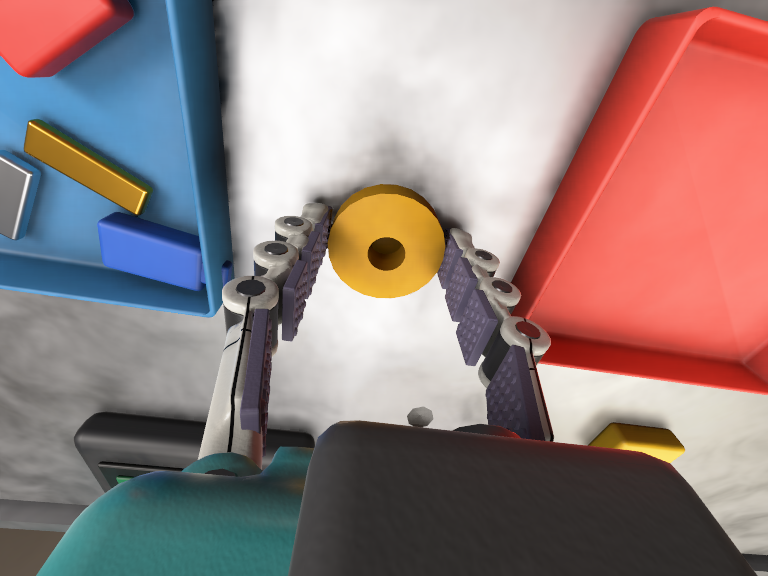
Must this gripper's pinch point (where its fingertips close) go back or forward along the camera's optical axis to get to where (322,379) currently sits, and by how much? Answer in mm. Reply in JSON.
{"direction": "forward", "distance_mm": 77}

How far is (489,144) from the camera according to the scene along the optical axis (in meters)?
0.140

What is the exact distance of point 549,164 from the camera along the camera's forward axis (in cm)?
14.4

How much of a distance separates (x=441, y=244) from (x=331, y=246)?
0.052 metres

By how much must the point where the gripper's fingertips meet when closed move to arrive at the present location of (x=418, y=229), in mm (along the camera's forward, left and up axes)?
(-5, -14, 10)

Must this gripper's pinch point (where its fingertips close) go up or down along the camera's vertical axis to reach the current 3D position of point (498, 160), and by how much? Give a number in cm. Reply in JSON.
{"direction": "up", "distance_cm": 4.1}

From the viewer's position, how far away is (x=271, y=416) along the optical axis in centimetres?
25.1

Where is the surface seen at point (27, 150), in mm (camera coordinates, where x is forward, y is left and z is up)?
(131, 146, 56)

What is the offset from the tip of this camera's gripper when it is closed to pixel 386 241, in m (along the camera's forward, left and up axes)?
(0.017, 0.000, 0.008)

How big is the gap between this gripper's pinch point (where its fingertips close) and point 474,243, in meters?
0.050

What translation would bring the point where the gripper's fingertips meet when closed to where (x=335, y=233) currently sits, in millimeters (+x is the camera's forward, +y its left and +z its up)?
(-2, 23, 9)

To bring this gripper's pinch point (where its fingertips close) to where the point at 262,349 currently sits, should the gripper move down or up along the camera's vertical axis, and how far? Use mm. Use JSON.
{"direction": "down", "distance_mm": 30}

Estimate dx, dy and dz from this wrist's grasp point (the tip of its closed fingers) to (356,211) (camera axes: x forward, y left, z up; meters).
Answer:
(-0.008, 0.013, 0.018)

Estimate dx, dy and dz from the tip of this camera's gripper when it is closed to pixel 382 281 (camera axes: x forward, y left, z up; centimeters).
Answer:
(1.1, 0.2, -1.3)

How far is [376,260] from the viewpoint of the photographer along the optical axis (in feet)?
0.529

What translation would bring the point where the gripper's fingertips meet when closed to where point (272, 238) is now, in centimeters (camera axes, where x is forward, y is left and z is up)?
(1.6, 5.8, 1.0)

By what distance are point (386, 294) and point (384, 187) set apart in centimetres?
5.3

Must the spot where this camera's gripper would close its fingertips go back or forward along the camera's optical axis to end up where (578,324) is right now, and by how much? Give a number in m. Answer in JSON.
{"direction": "forward", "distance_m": 0.045}

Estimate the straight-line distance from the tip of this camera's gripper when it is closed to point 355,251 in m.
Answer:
0.014

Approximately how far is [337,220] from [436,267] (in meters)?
0.053
